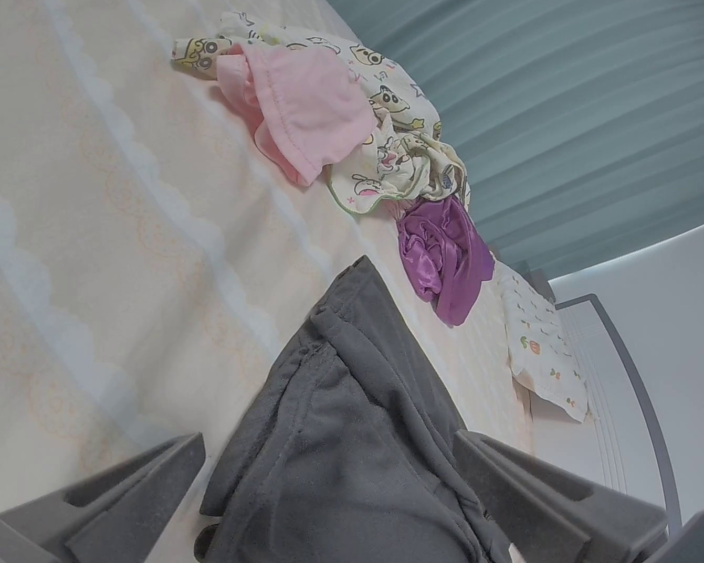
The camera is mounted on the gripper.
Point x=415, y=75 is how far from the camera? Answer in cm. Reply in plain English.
122.4 cm, roughly.
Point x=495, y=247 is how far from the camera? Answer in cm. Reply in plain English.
157.5 cm, roughly.
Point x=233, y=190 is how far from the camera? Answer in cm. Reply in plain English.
15.8 cm, roughly.
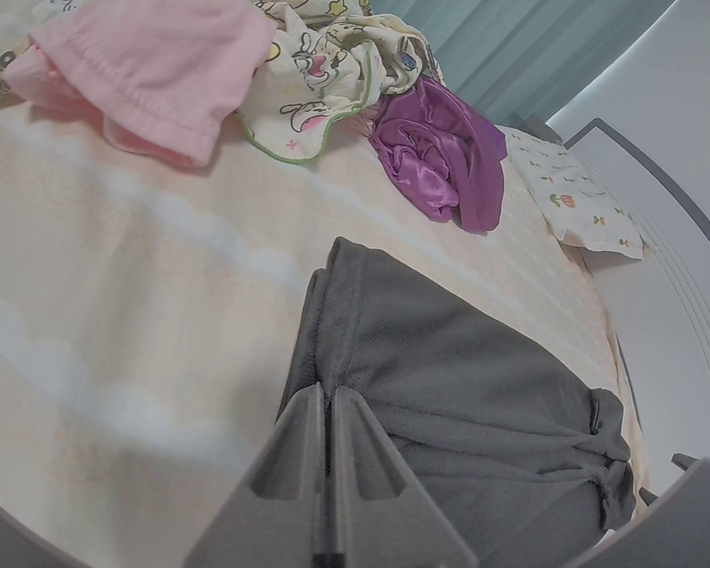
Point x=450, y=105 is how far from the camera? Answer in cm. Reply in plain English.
21.5 cm, roughly.
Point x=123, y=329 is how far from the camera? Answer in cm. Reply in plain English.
7.4 cm, roughly.
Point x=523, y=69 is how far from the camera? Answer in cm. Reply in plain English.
104.8 cm, roughly.
